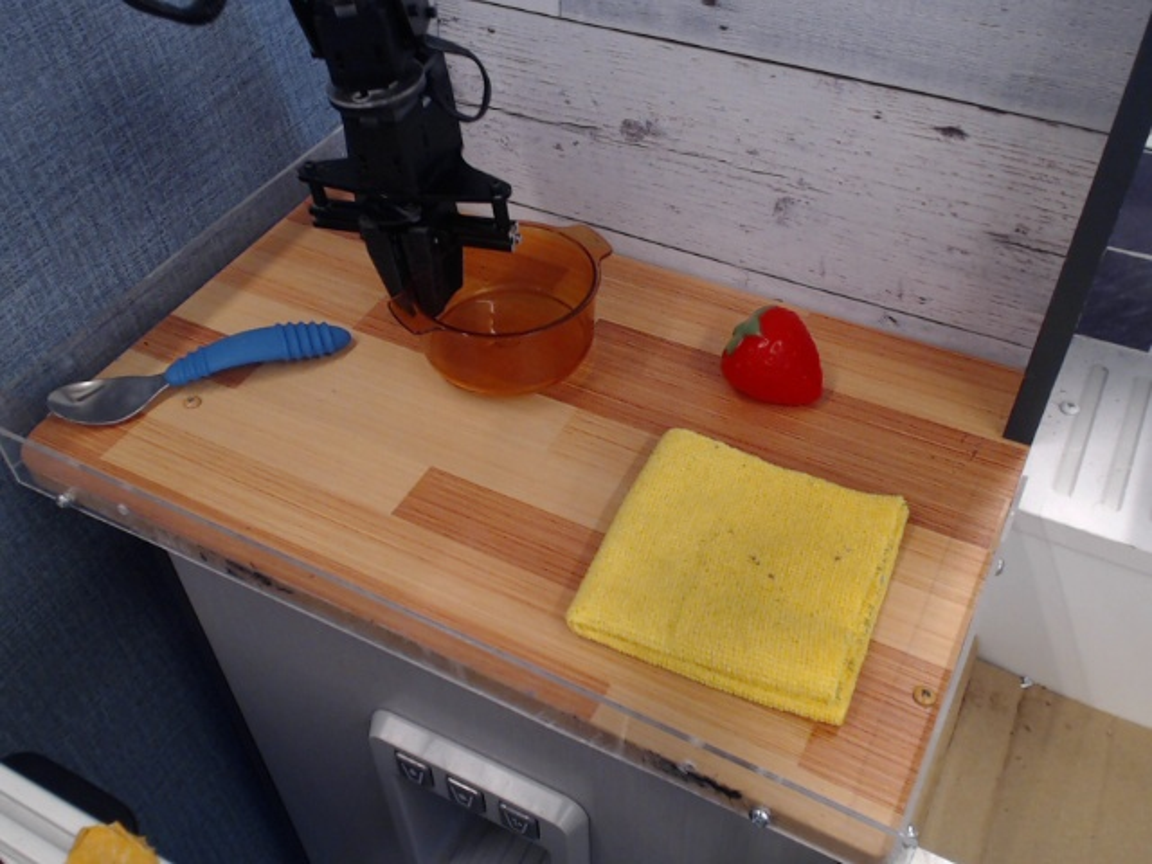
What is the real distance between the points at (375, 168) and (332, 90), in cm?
3.6
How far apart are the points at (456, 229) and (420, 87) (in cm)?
6.3
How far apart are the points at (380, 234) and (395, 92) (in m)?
0.07
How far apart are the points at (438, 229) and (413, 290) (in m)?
0.05
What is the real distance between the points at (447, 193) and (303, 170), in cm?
7.5
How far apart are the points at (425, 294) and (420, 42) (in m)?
0.11
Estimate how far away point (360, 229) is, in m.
0.48
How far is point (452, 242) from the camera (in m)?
0.48
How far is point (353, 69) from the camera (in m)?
0.43
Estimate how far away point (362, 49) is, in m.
0.42
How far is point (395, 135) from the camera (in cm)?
44.1
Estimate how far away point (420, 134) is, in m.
0.45
